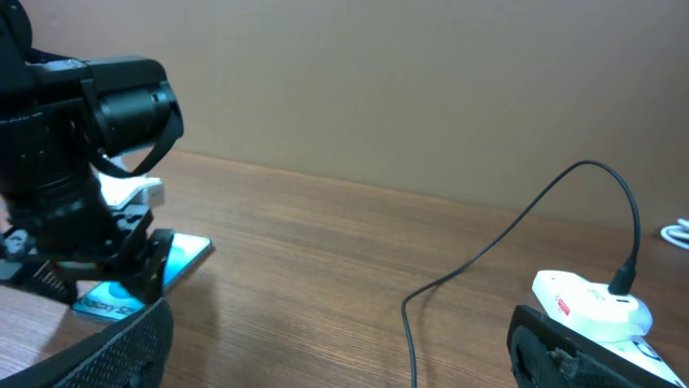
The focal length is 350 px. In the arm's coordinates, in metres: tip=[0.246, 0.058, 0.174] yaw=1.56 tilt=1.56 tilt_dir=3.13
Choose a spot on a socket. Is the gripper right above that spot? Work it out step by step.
Socket: at (592, 306)
Spot straight below the gripper: below the picture
Offset right in the picture ~ 0.226 m
Offset up in the picture ~ 0.160 m
Picture right, in the arm's axes = (cos(yaw), sin(yaw)) = (cos(1.56), sin(1.56)) = (0.011, 1.000)
Picture up, in the arm's axes = (-sin(yaw), cos(yaw)) = (-1.000, 0.011)
Move = offset right * picture right + offset up * picture up = 0.226 * (0.011, 1.000) + 0.160 * (-1.000, 0.011) = (-0.158, 0.228) m
New position = tip + move = (0.246, 0.058) + (-0.158, 0.228) = (0.088, 0.286) m
Length of the move = sqrt((-0.158)**2 + 0.228**2) = 0.277 m
Lined up (within 0.02 m)? 0.277 >= 0.02, so no
